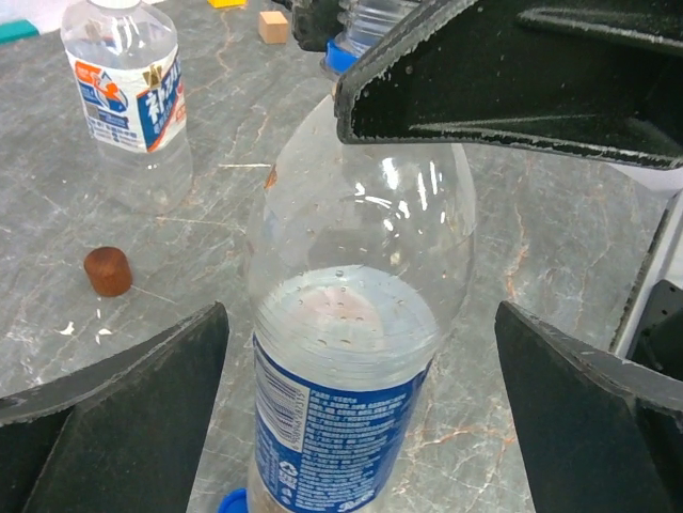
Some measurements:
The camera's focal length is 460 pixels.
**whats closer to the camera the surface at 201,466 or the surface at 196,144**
The nearer one is the surface at 201,466.

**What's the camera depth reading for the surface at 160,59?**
Approximately 32.3 centimetres.

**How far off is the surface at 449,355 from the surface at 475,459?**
8.5 centimetres

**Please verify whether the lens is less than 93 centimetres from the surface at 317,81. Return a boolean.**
True

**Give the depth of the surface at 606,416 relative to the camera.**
Approximately 7.8 centimetres.

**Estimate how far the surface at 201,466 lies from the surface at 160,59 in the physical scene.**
Just about 27.7 centimetres.

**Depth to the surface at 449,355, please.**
39.2 centimetres.

